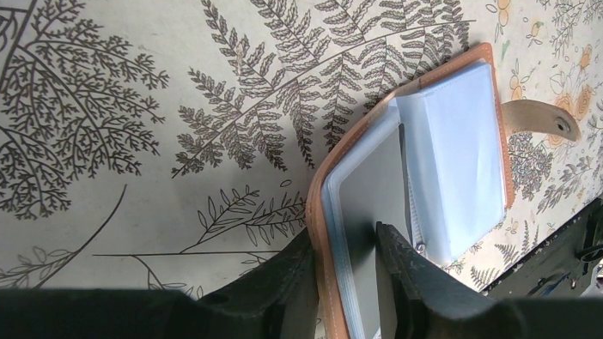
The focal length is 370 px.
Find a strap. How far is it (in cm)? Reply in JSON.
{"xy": [530, 115], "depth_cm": 22.7}
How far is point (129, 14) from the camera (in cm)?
9.9
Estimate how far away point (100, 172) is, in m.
0.104
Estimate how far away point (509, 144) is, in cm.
24.9
